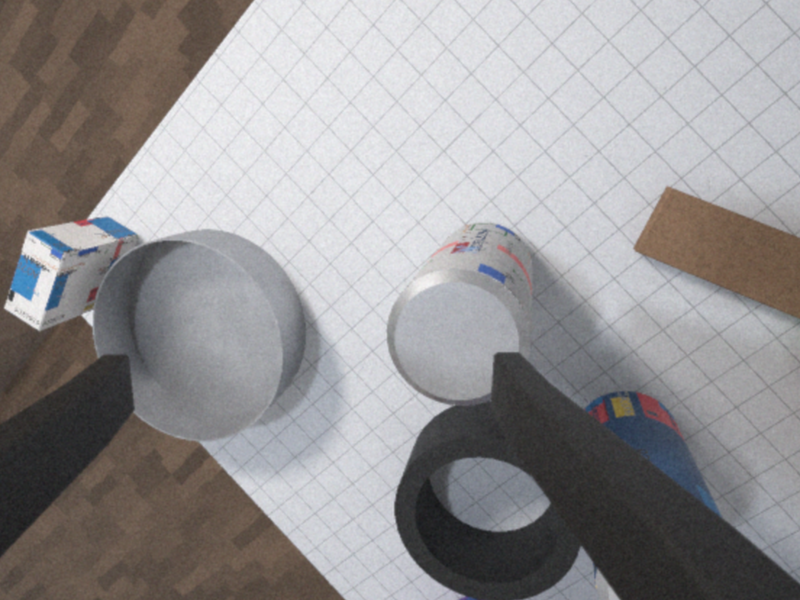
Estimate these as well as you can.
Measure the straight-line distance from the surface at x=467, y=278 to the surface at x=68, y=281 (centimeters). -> 25
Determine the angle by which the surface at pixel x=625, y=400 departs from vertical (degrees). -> 0
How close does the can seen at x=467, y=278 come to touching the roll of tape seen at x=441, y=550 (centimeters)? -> 5
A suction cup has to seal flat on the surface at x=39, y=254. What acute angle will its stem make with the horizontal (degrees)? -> 90
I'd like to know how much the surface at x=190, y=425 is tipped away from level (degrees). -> 90
